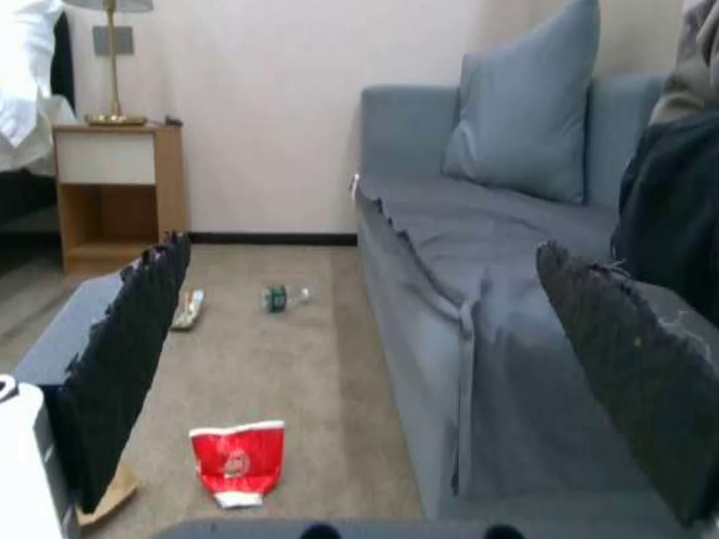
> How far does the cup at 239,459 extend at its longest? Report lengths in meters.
Somewhere around 0.152 m.
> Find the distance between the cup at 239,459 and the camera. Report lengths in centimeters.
That's 74.2 cm.
